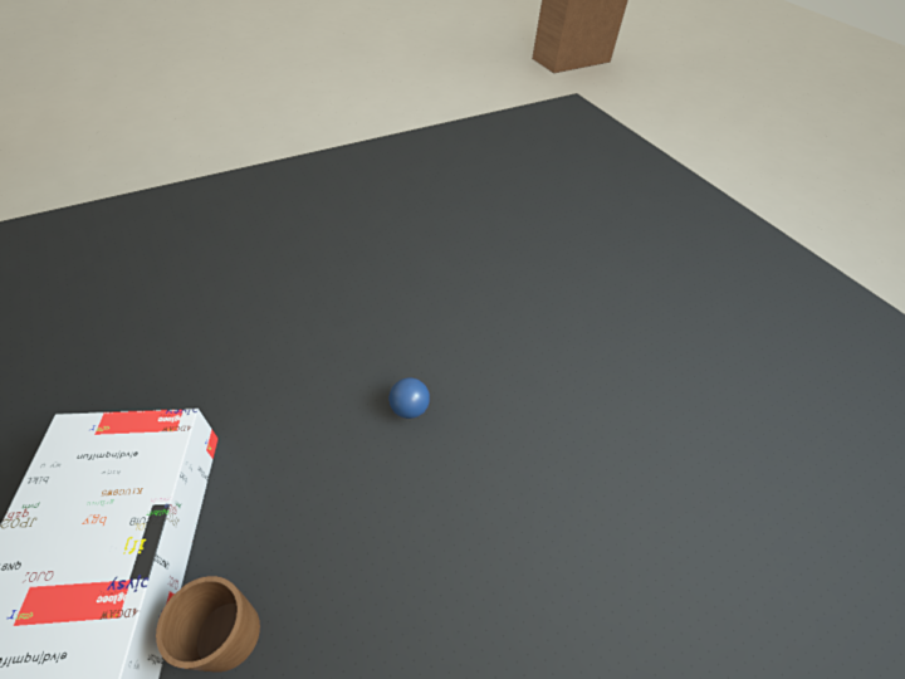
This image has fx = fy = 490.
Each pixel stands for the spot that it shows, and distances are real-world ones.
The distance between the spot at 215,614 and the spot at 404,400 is 22 cm.
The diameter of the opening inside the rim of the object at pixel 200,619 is 5 cm.
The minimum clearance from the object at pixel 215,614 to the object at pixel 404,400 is 19 cm.
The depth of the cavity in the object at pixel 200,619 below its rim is 6 cm.
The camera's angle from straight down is 39°.
